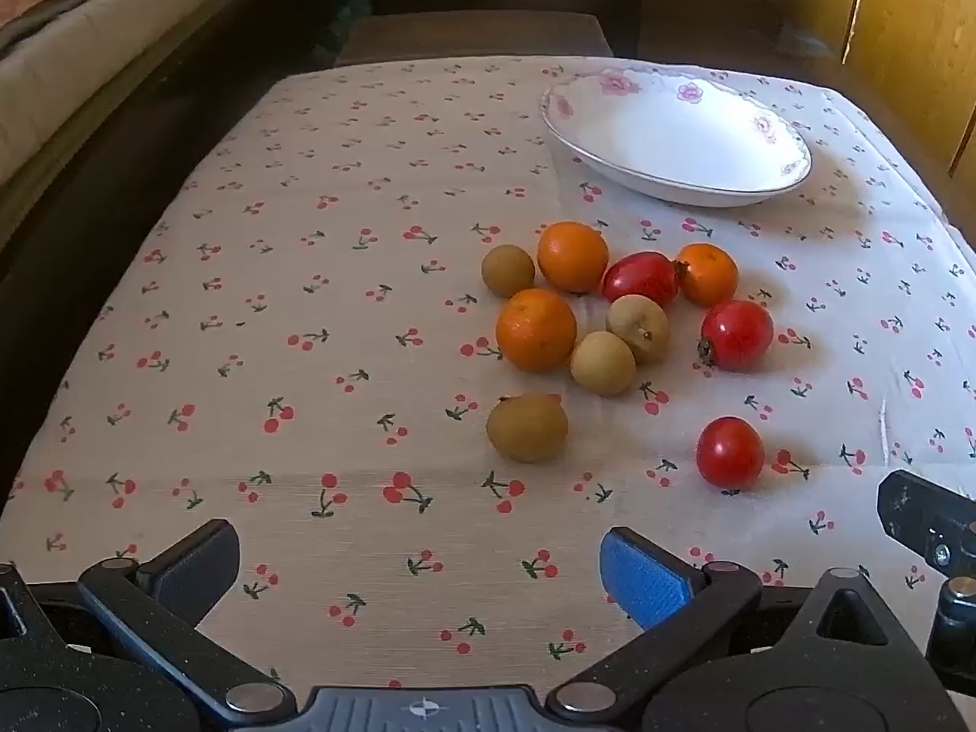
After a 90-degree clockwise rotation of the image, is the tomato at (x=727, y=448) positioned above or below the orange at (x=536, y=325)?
below
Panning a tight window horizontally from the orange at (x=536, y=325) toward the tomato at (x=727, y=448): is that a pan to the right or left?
right
